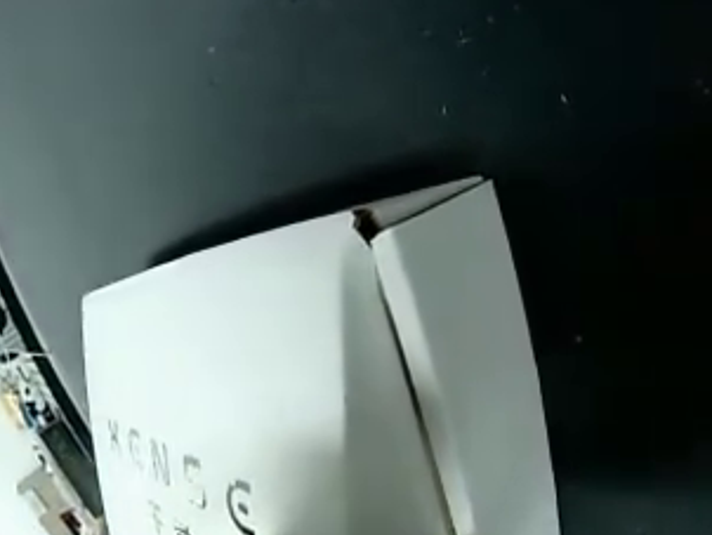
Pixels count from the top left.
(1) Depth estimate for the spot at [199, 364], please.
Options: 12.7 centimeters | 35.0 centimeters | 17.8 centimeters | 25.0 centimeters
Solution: 12.7 centimeters
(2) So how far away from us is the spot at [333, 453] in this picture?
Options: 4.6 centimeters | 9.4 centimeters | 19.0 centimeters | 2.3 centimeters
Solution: 9.4 centimeters
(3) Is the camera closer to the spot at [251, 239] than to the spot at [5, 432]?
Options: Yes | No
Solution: Yes
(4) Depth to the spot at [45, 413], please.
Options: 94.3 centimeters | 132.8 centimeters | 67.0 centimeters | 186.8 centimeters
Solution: 132.8 centimeters
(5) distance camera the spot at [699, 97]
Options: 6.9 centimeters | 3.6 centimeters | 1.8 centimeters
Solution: 6.9 centimeters
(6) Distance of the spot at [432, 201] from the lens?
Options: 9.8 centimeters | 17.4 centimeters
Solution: 9.8 centimeters
